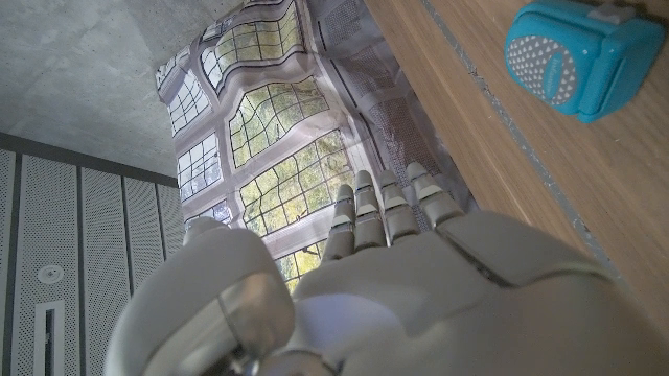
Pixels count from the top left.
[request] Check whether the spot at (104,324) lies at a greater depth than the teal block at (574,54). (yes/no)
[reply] yes
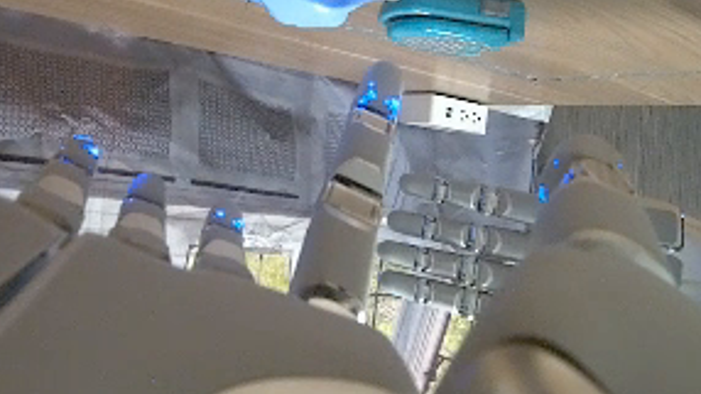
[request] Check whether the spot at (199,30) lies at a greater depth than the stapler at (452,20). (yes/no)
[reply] yes
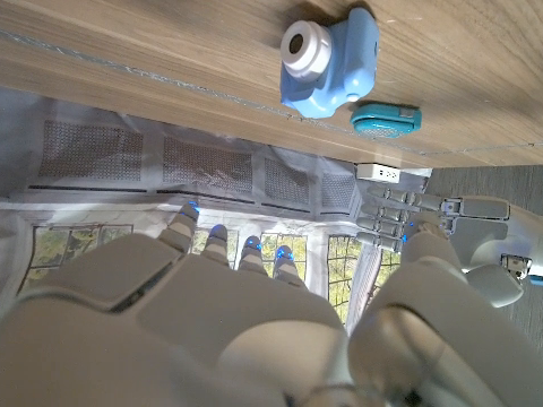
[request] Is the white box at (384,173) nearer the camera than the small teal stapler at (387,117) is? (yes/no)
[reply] no
